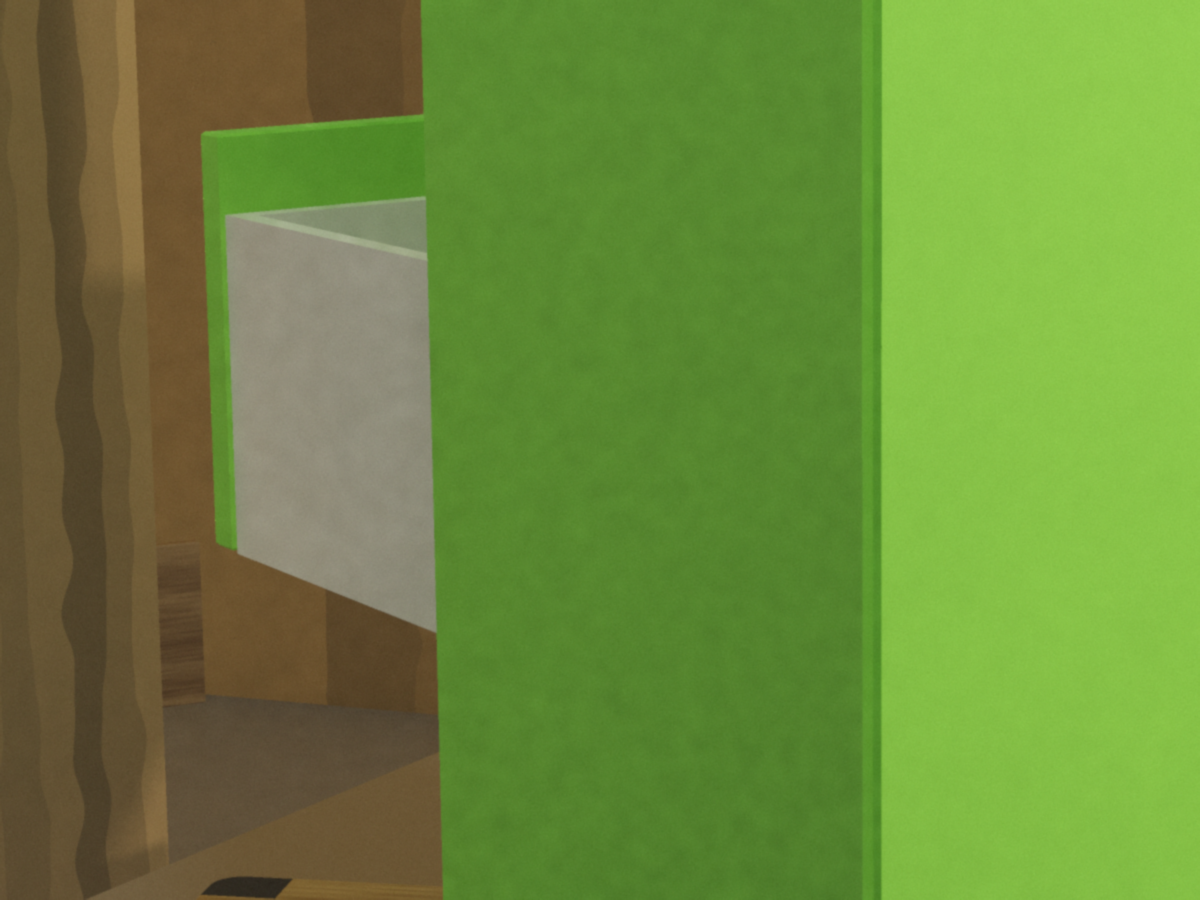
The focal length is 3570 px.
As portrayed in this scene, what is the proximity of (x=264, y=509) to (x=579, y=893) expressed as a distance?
8.89 inches

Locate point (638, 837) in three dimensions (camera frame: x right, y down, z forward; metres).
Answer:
(0.011, 0.107, 0.986)

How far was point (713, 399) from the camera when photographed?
3.046 ft

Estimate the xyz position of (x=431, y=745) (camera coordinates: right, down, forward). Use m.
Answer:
(-0.207, 0.363, 4.379)

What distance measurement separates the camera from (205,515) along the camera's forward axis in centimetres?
458.1

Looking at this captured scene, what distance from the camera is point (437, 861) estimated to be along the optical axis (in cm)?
139.2

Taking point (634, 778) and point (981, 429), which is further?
point (634, 778)

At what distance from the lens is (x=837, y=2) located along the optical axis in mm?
862

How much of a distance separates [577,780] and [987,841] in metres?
0.14

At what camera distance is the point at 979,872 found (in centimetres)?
91.3

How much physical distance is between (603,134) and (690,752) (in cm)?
16.8

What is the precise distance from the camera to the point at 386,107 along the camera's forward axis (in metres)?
4.38

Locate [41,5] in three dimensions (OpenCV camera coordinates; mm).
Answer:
(-242, -193, 1545)

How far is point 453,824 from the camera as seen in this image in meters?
1.07

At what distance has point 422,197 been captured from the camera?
4.006ft

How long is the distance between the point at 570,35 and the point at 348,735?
11.507 feet

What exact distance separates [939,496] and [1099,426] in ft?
0.17

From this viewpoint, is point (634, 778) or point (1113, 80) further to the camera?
point (634, 778)

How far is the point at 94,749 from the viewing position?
1.62m

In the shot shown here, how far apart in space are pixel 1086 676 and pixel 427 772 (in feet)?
2.06
